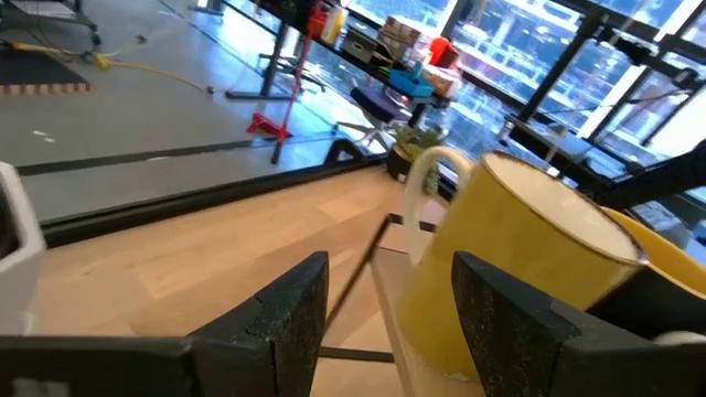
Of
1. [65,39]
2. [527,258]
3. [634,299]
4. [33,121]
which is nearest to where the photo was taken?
[527,258]

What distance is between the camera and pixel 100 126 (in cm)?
188.7

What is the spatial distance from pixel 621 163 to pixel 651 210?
19.2cm

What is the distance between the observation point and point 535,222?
154 millimetres

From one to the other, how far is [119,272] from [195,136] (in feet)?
6.739

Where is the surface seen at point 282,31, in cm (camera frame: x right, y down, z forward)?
(-58.3, -135.5, 282.2)

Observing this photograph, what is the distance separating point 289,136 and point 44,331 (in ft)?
8.064

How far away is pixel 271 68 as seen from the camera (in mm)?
3065

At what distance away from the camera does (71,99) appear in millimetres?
1966

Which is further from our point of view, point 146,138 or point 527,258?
point 146,138

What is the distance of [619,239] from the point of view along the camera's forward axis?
18.4cm

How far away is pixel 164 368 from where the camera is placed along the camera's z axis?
3.6 centimetres

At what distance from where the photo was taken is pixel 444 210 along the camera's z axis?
75.7cm

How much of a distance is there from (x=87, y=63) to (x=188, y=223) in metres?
2.667

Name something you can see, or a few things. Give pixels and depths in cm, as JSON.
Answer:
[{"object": "cream mug", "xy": [507, 254], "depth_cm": 16.4}]

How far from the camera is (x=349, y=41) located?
7.038 feet

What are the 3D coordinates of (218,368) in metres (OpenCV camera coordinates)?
(-0.016, 0.019, 0.041)
